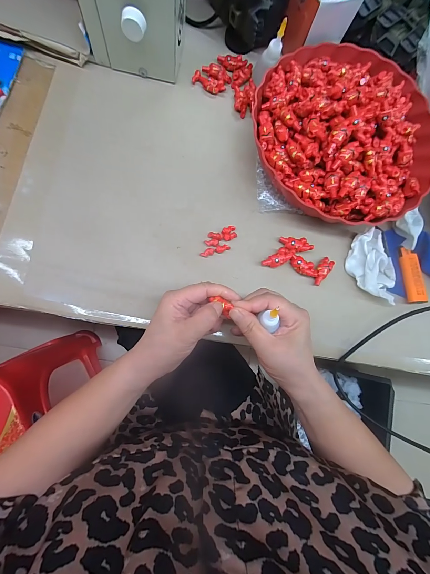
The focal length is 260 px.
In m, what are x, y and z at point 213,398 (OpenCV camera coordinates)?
(-0.002, 0.169, 0.398)

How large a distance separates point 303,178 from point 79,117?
11.71 inches

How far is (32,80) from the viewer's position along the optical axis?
1.109ft

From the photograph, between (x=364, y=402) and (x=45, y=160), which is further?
(x=364, y=402)

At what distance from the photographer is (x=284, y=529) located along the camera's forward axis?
0.18m

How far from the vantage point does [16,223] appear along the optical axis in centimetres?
30.3

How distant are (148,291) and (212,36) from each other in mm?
393

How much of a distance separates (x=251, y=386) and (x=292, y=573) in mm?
231

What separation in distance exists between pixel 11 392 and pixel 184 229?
0.48 m

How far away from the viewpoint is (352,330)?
0.34 metres

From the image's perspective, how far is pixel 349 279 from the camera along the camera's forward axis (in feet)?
1.16

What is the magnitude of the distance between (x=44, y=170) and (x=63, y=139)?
0.158 feet

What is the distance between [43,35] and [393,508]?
626mm

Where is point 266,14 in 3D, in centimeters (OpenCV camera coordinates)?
(6.8, -36.0, 34.6)

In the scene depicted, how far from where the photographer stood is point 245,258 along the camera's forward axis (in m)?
0.34

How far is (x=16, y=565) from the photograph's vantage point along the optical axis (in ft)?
0.54

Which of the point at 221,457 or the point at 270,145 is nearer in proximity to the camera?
the point at 221,457

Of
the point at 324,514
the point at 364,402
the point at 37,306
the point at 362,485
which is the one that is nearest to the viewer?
the point at 324,514

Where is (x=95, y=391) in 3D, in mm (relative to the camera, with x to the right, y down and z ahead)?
(-120, 105, 264)

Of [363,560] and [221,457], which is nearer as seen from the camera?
[363,560]

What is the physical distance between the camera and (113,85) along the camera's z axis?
35.6 centimetres

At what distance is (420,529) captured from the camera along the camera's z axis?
0.669 feet

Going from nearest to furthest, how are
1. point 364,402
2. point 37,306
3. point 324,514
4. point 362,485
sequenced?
point 324,514 < point 362,485 < point 37,306 < point 364,402
